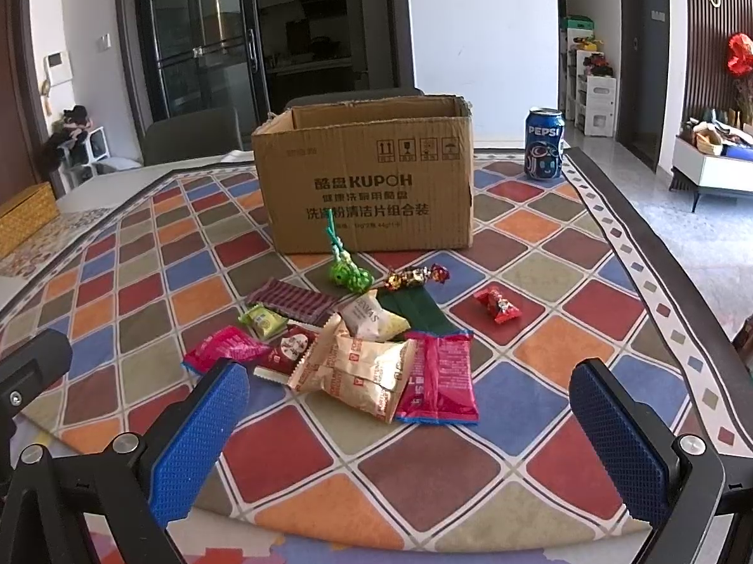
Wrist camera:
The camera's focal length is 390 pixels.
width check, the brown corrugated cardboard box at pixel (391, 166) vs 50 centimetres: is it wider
No

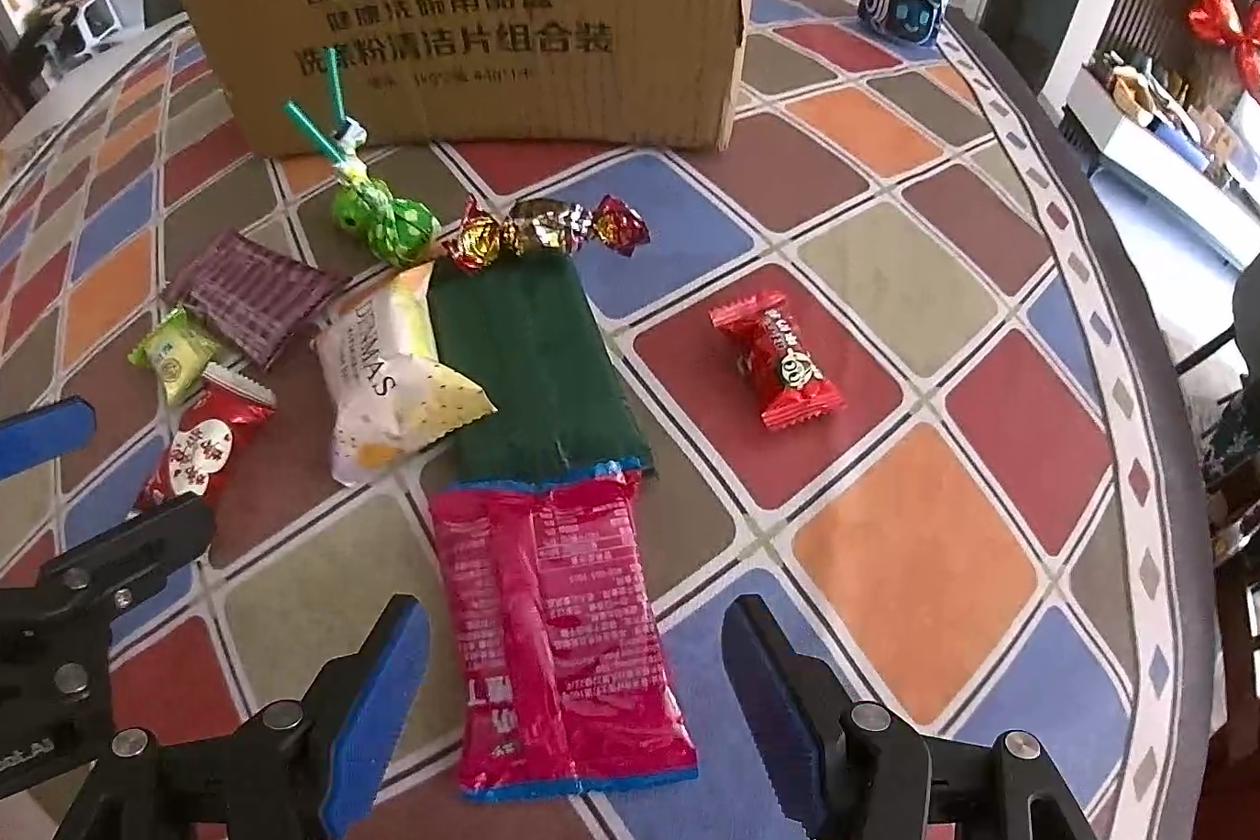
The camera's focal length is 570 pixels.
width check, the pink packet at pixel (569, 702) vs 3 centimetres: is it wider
Yes

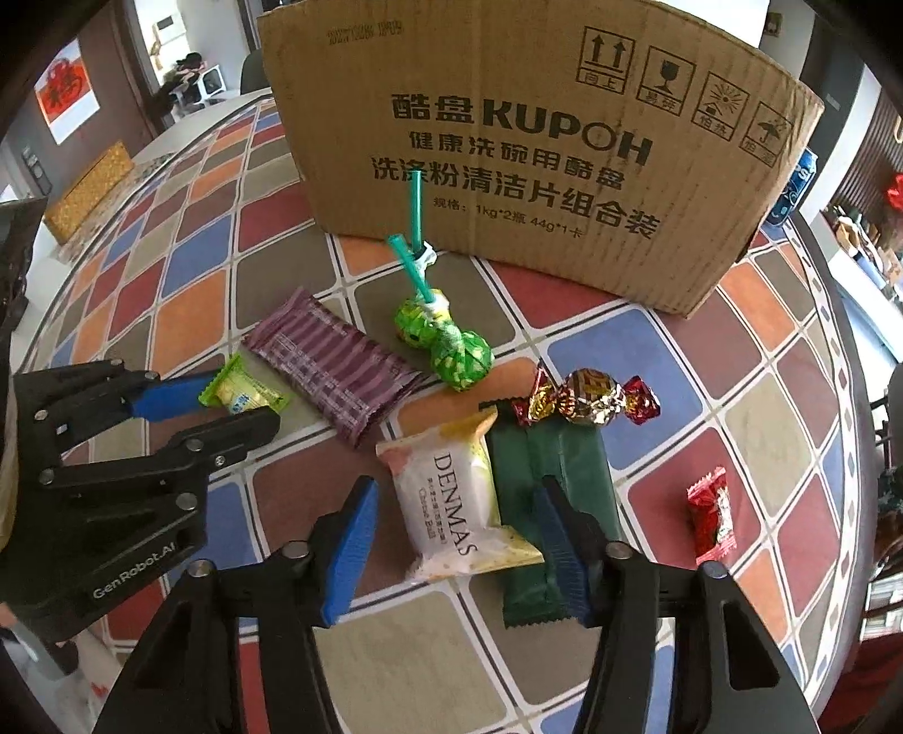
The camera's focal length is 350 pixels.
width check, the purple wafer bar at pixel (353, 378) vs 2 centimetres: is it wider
Yes

